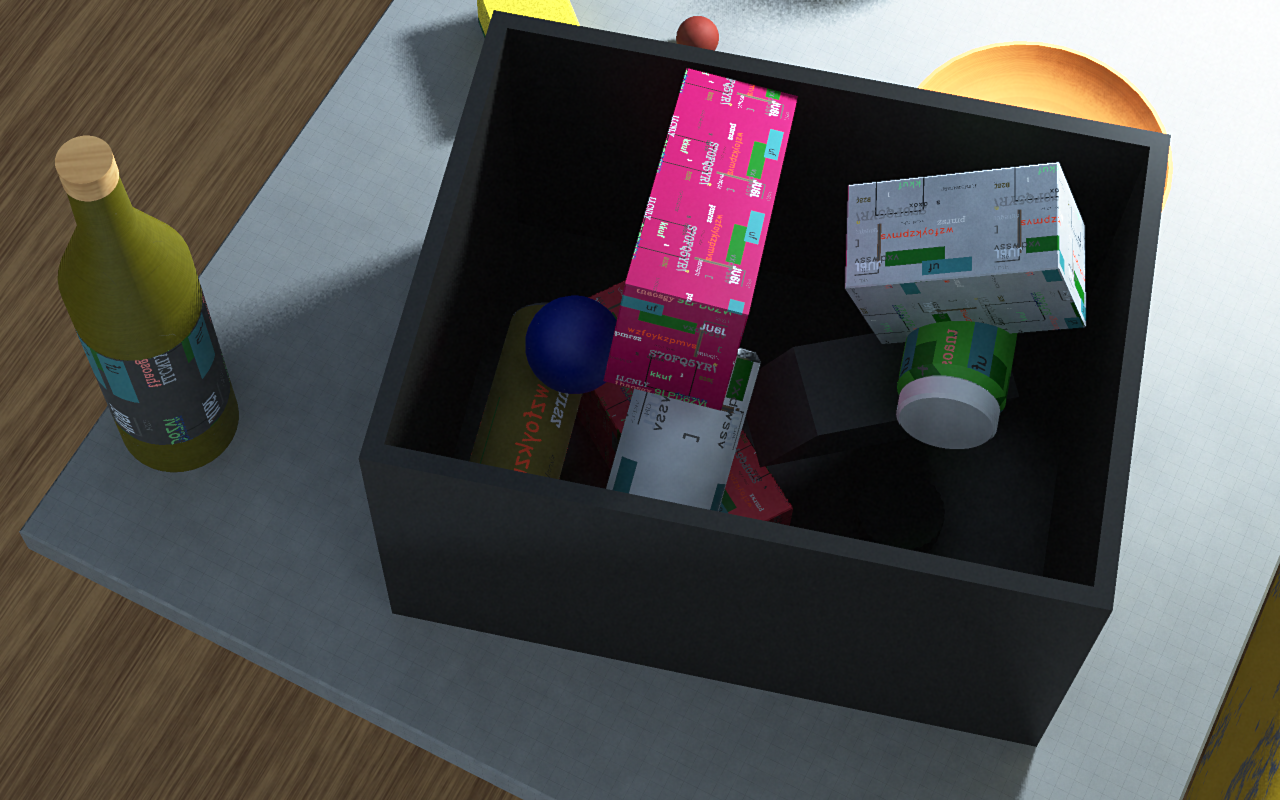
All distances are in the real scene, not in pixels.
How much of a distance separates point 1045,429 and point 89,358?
1.967ft

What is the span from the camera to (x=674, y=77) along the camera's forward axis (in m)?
1.31

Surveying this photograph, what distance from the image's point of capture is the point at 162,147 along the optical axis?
231.9cm

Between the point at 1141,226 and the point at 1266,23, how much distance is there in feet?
1.36

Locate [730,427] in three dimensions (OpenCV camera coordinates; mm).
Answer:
(51, 16, 1262)

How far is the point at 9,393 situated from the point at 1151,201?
1.30m

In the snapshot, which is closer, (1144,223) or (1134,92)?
(1144,223)

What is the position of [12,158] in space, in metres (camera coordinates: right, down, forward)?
(-0.653, -0.251, 2.310)

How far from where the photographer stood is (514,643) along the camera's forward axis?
135.9 centimetres

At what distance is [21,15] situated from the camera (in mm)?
2393

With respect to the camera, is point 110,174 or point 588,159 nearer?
point 110,174

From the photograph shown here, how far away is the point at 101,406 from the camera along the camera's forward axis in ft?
7.15

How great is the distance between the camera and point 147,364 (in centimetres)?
128.1

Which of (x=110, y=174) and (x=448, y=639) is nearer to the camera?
(x=110, y=174)

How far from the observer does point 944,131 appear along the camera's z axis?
51.17 inches

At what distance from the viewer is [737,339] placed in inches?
46.24

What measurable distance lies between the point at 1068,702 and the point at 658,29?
55.7cm

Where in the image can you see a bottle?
(142, 319)
